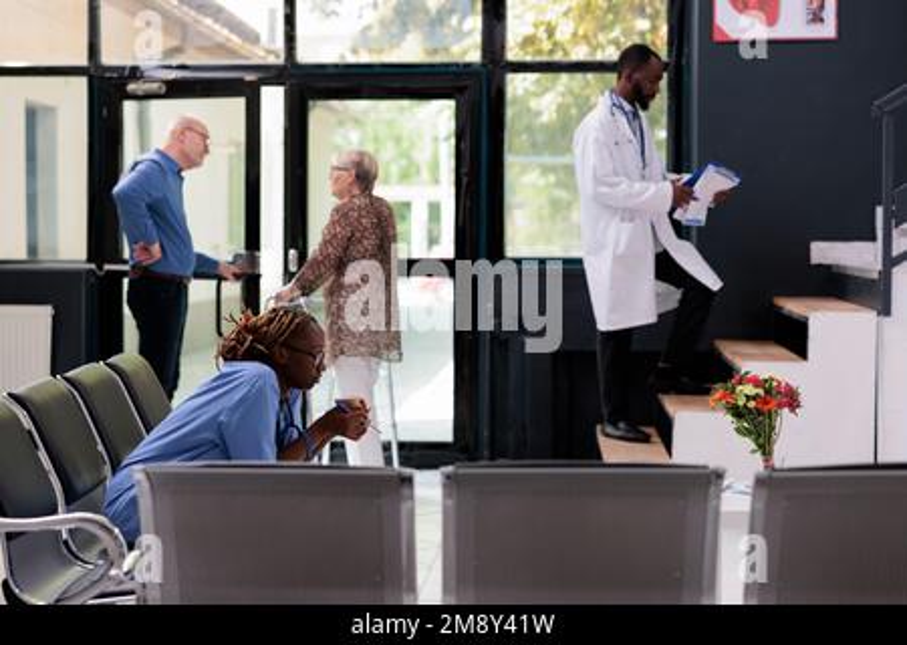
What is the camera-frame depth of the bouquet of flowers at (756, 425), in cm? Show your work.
Edge pixels: (711, 390), (774, 462)
Physical size parallel to the image plane ≈ 23.7 cm
Size in pixels = sqrt((774 - 711)^2 + (462 - 390)^2) = 96 px
Focal length ≈ 2830 px
Distance = focal length * physical size / size in pixels = 2830 * 23.7 / 96 = 698.7 cm
